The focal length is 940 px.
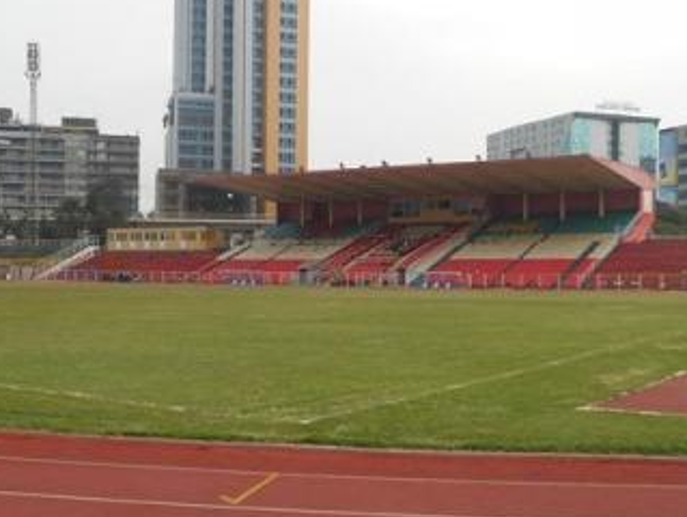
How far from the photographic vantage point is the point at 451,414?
43.6ft

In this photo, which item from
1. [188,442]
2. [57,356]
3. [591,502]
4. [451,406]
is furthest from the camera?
[57,356]

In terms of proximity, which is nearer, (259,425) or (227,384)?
(259,425)

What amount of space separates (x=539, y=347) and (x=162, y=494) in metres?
15.4

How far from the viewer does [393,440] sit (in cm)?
1144

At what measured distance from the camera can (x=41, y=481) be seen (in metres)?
9.74

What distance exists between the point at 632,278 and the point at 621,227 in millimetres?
10293

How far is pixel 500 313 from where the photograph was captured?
1482 inches

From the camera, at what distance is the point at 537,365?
763 inches

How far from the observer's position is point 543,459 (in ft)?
34.6

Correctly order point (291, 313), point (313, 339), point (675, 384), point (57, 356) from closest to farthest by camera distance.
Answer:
1. point (675, 384)
2. point (57, 356)
3. point (313, 339)
4. point (291, 313)

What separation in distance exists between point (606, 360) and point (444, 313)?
58.8 feet

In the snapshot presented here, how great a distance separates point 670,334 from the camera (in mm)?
26164

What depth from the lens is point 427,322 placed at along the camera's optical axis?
32593 mm

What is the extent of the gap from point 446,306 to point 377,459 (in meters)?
32.7

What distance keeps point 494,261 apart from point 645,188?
14.3m

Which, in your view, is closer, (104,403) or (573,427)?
(573,427)

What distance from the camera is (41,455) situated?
36.3 feet

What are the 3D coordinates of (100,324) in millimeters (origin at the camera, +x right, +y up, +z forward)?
(-8070, -2199, 31890)

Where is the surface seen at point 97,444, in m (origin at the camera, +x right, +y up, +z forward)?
(-2.99, -2.28, 11.71)

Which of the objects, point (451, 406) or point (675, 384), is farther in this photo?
point (675, 384)

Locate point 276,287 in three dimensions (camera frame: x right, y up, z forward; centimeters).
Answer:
(-503, -224, 7218)

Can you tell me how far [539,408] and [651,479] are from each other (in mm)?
4333
